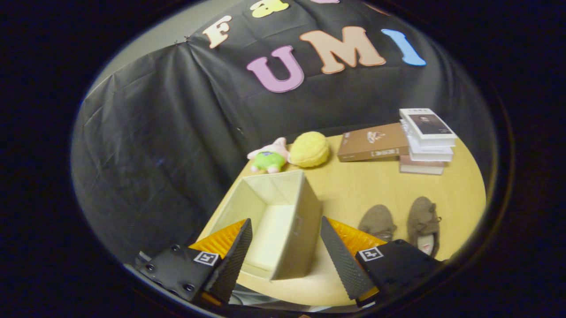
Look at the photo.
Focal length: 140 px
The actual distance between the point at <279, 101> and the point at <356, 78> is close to 0.467 m.
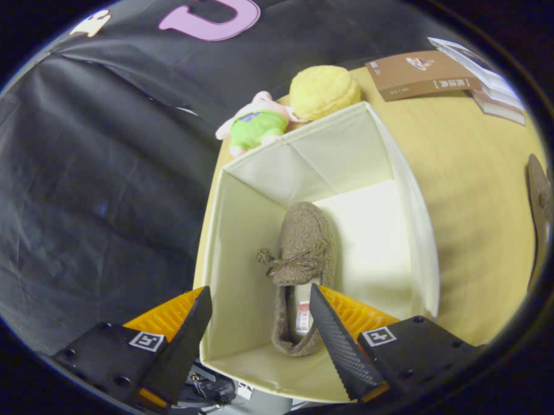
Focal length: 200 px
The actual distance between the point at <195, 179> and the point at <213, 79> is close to 0.476 m.
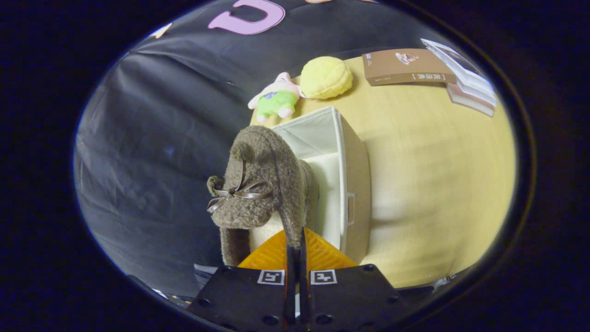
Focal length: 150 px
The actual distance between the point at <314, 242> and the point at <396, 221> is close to 0.212 m.
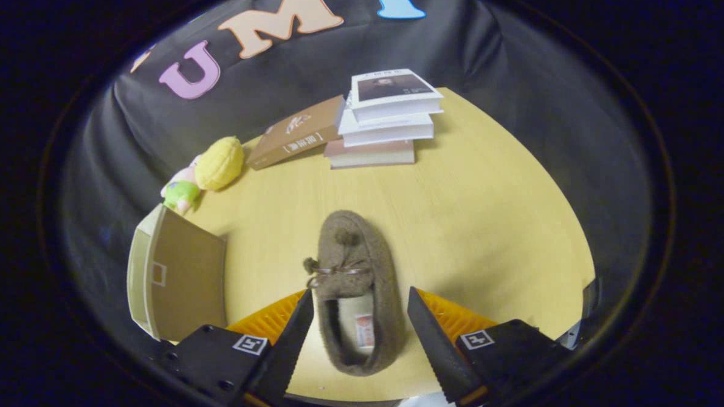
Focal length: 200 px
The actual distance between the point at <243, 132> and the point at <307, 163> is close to 0.526 m.
